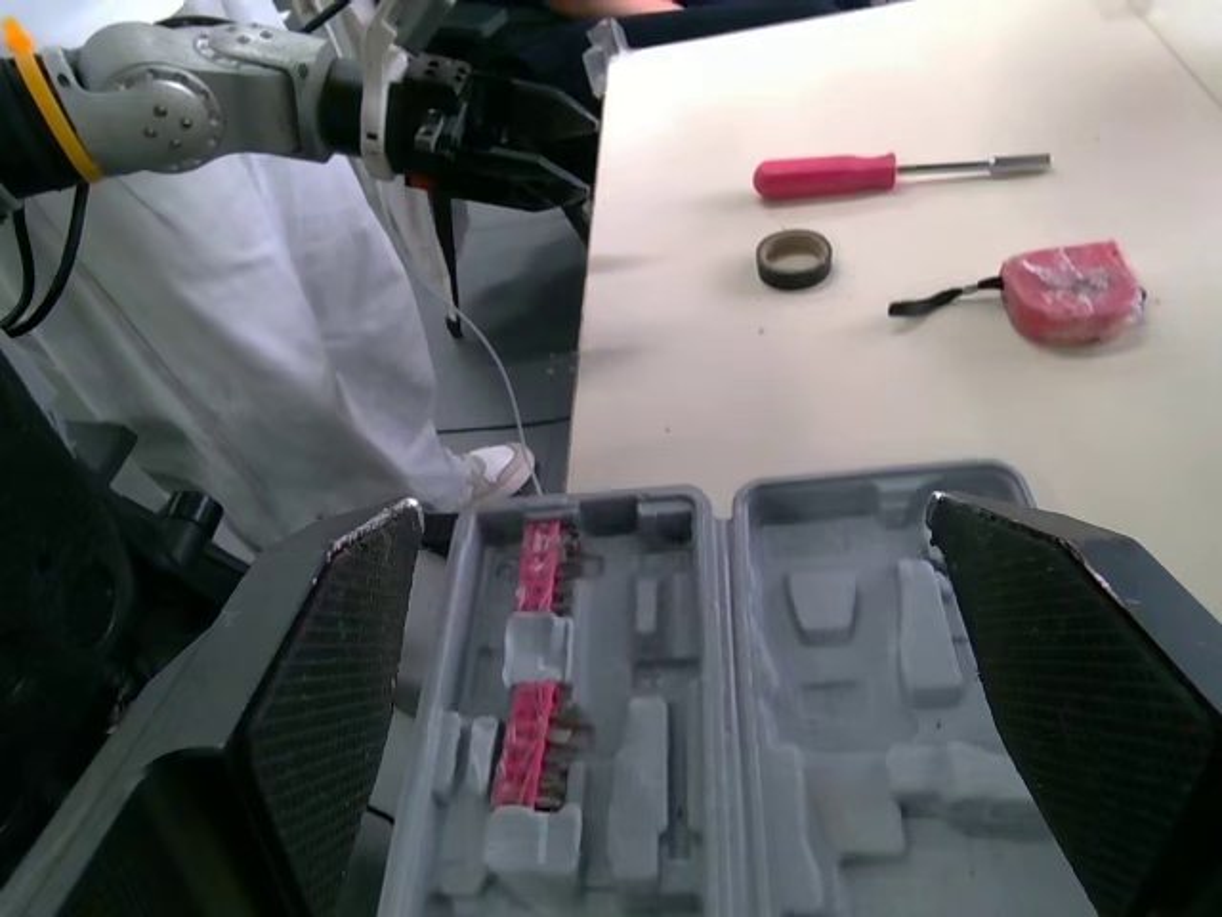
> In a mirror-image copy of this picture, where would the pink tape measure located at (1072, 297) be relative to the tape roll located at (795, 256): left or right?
left
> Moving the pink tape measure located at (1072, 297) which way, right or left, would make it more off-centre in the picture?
right
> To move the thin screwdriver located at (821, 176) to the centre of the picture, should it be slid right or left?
left
